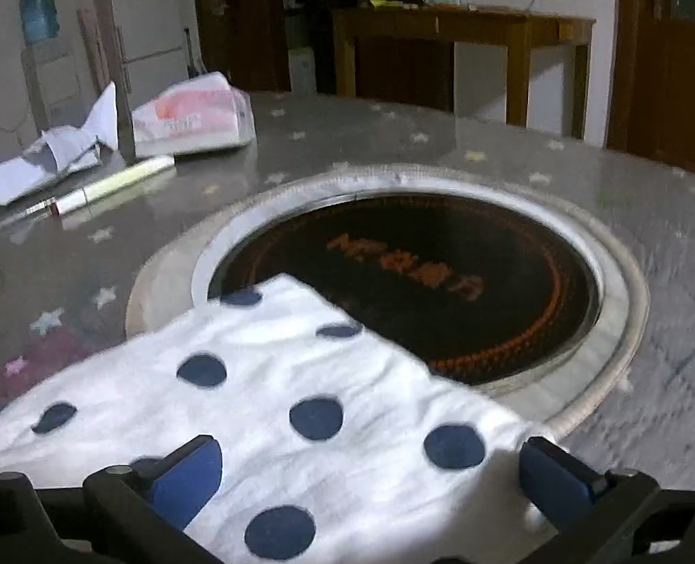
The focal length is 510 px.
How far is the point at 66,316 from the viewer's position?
281 mm

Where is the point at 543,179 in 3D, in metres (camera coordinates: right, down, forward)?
(0.169, -0.091, 0.409)

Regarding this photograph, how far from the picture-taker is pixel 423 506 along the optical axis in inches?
5.34

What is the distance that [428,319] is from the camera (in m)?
0.26

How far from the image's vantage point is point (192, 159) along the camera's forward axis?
0.52m

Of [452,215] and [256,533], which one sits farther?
[452,215]

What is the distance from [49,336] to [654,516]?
304mm

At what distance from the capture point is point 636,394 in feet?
0.64

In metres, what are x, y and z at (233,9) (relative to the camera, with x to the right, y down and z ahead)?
(-0.843, -2.017, 3.261)

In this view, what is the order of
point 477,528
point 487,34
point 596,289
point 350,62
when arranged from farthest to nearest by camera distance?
point 350,62
point 487,34
point 596,289
point 477,528

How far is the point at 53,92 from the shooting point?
9.217 ft

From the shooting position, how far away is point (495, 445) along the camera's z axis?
15.1cm

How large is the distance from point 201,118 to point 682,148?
2.18 metres

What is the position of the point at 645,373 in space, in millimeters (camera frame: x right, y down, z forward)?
(141, 41, 207)

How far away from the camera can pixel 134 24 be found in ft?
8.95

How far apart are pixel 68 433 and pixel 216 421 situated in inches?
2.20

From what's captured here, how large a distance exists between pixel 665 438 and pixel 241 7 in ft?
12.37

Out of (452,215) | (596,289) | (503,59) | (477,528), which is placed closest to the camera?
(477,528)

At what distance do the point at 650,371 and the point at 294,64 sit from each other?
377.0cm

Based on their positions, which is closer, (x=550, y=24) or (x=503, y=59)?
(x=550, y=24)

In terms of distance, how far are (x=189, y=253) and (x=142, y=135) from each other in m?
0.23

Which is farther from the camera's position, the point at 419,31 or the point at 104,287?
the point at 419,31

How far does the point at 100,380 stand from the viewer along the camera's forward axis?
0.18 meters
